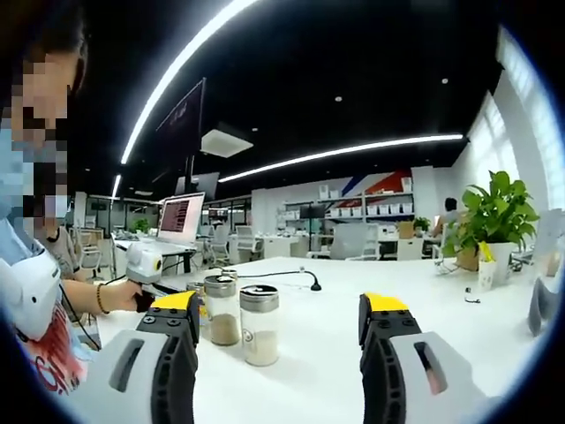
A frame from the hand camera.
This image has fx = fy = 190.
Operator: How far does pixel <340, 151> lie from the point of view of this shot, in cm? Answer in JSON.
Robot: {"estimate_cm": 359.4}
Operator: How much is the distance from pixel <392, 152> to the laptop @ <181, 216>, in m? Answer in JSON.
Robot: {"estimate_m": 4.760}
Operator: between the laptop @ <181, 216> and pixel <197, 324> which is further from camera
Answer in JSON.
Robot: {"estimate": "laptop @ <181, 216>"}
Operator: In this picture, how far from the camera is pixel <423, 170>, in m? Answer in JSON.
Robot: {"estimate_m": 3.928}
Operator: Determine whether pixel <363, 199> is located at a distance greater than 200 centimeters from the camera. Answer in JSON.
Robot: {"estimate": true}
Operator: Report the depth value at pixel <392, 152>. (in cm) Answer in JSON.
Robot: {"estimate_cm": 391.6}
